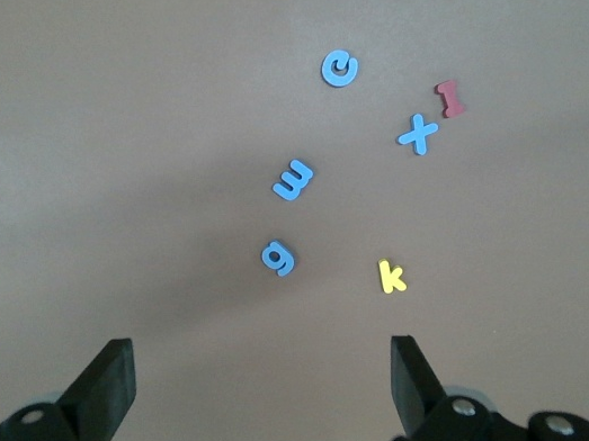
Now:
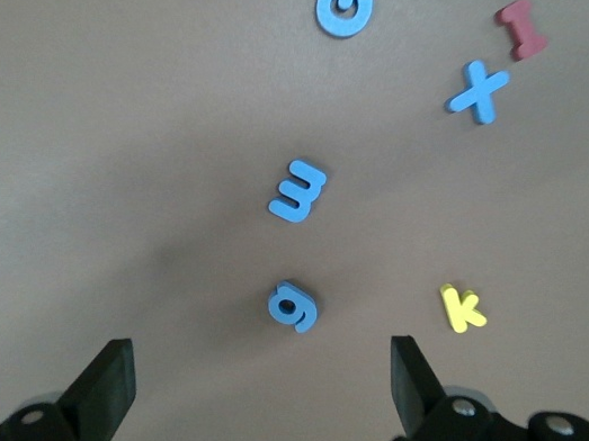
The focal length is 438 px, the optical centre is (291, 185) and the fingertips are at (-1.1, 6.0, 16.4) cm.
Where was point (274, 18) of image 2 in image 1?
[294, 68]
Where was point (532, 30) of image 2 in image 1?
[456, 100]
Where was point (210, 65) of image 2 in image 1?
[249, 91]
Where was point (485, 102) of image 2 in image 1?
[421, 141]
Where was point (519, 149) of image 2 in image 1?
[441, 175]
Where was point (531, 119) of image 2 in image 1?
[450, 157]
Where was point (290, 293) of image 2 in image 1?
[277, 247]
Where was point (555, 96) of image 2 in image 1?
[468, 144]
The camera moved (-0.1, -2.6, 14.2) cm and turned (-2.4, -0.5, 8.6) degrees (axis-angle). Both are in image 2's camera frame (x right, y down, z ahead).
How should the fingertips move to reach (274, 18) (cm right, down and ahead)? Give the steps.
Same point in image 1: (294, 68)
Lens distortion: small
Corrected for the turn = (294, 68) rotated by (2.4, 0.5, -8.6) degrees = (279, 49)
Disparity in y = 49 − 18 = 31 px
Pixels from centre = 49 − 185 = -136 px
Depth = (focal length × move down − pixels from centre × move ahead) ÷ disparity = (438 × (-2.6) − (-136) × 14.2) ÷ 31 = (-1138.8 − (-1931.2)) ÷ 31 = 792.4 ÷ 31 = 25.6 cm
Right of the camera = (x − centre x) × depth ÷ focal length = (274 − 291) × 25.6 ÷ 438 = -1.0 cm
Down from the camera = (y − centre y) × depth ÷ focal length = (18 − 185) × 25.6 ÷ 438 = -9.8 cm
From the fingertips = (right, down, depth) − fingertips = (-1.0, -9.8, 25.6) − (-1.1, 6.0, 16.4) = (0.1, -15.8, 9.2) cm
Would the fingertips close on that exact spot? no
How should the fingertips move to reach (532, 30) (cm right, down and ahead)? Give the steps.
Same point in image 1: (456, 100)
Lens distortion: small
Corrected for the turn = (456, 100) rotated by (2.4, 0.5, -8.6) degrees = (446, 56)
Disparity in x = 446 − 532 = -86 px
Pixels from centre = 446 − 291 = 155 px
Depth = (focal length × move right − pixels from centre × move ahead) ÷ disparity = (438 × (-0.1) − 155 × 14.2) ÷ (-86) = (-43.8 − 2201) ÷ (-86) = -2244.8 ÷ (-86) = 26.1 cm
Right of the camera ≈ 14.6 cm
Down from the camera ≈ -9.3 cm
From the fingertips = (right, down, depth) − fingertips = (14.6, -9.3, 26.1) − (-1.1, 6.0, 16.4) = (15.7, -15.3, 9.7) cm
Would the fingertips close on that exact spot? no
